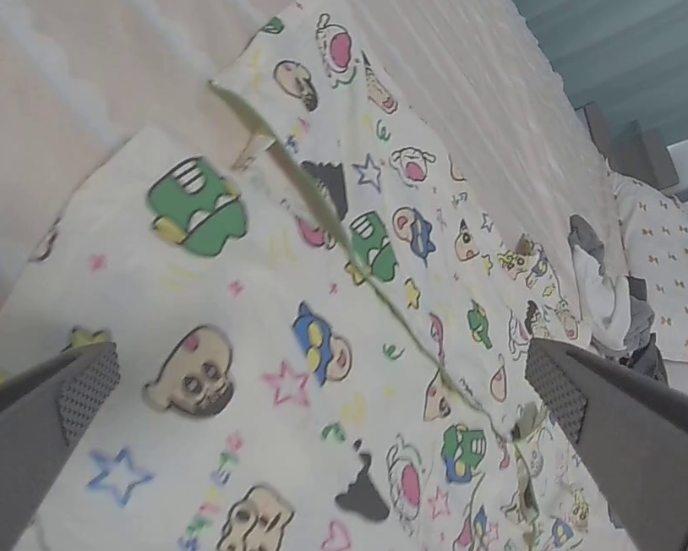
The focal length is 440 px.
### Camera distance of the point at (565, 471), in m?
0.525 meters

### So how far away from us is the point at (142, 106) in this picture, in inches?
7.8 inches

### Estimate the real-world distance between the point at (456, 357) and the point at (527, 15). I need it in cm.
146.7 centimeters

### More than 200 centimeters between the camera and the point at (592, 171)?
No

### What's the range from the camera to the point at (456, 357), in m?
0.388 meters

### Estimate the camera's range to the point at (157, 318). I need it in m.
0.190 meters

